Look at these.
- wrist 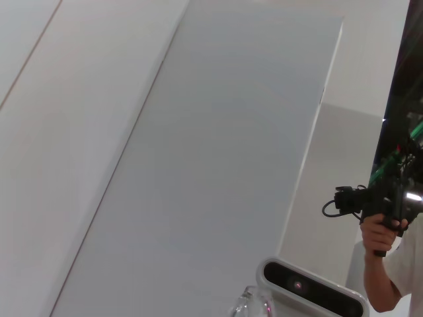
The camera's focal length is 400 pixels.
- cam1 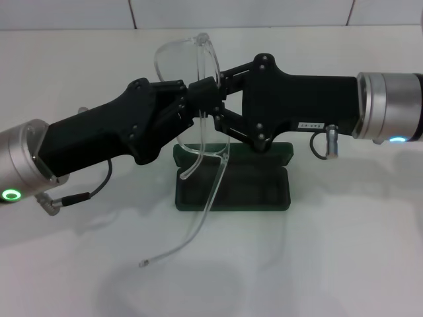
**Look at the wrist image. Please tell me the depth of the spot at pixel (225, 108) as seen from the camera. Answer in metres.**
About 0.89 meters.

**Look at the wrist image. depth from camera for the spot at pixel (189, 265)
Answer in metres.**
It's roughly 0.80 meters from the lens.

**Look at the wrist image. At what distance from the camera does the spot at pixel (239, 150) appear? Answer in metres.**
The spot at pixel (239, 150) sits about 0.86 meters away.

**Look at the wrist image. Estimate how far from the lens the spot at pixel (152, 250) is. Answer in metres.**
It's about 0.81 meters away.

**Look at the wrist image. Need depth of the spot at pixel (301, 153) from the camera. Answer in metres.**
Somewhere near 0.86 meters.

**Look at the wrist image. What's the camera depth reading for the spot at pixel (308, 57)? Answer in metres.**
The spot at pixel (308, 57) sits about 0.92 meters away.

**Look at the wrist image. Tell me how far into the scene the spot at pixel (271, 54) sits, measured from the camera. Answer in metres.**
The spot at pixel (271, 54) sits about 0.93 meters away.

